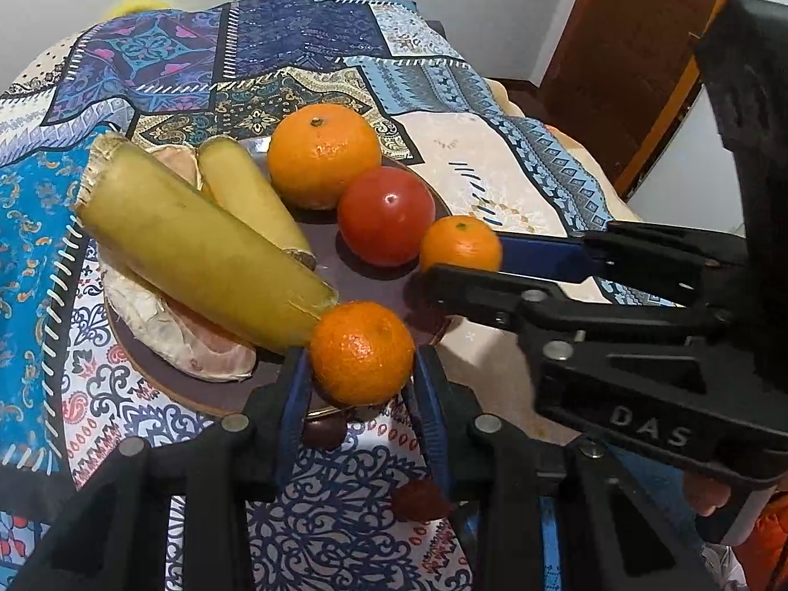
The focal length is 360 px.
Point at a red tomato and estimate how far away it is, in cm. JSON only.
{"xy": [387, 206], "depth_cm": 16.2}
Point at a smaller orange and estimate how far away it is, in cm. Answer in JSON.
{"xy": [362, 351], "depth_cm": 10.9}
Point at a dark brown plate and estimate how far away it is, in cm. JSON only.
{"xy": [394, 287], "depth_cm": 18.1}
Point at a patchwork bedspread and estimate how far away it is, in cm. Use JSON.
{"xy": [197, 81], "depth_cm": 31.3}
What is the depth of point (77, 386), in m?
0.119
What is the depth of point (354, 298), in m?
0.177
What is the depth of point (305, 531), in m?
0.114
